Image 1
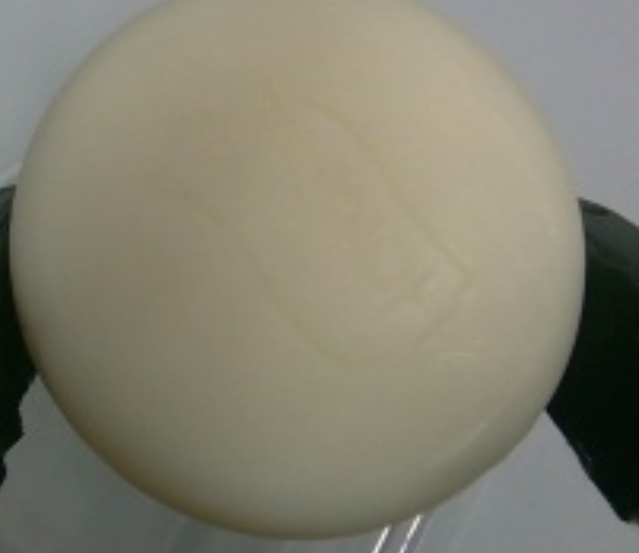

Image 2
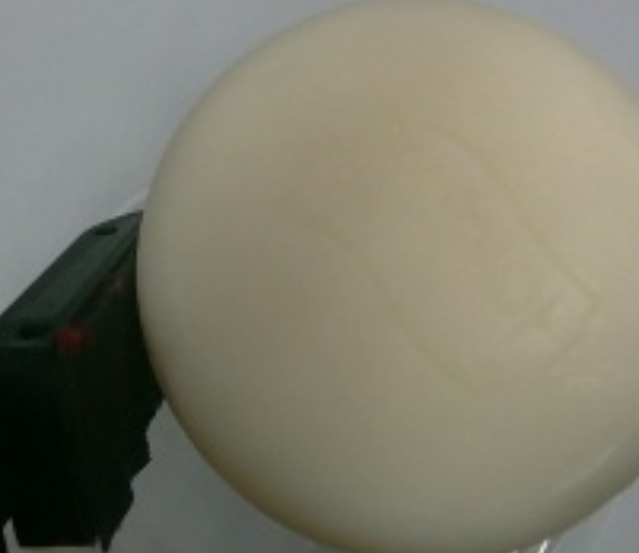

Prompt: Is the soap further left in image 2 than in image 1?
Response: No.

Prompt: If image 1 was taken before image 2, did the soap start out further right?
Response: No.

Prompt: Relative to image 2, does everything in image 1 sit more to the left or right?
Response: Left.

